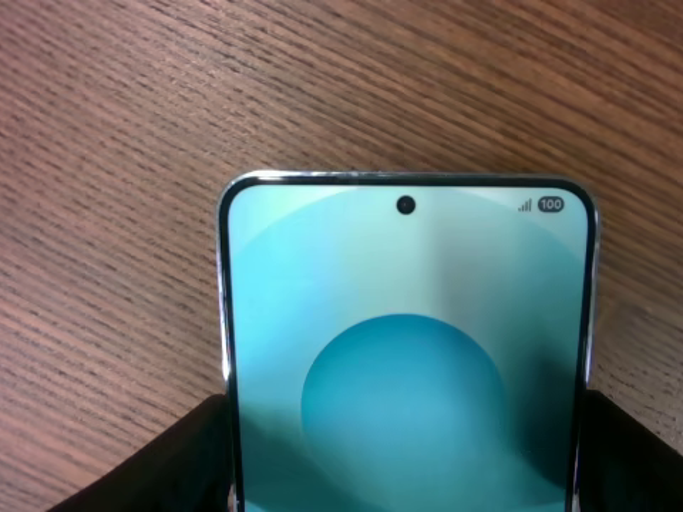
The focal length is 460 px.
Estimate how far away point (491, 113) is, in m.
0.090
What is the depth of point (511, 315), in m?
0.085
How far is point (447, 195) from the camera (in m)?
0.083
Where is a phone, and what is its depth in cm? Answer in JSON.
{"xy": [406, 282], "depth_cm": 8.4}
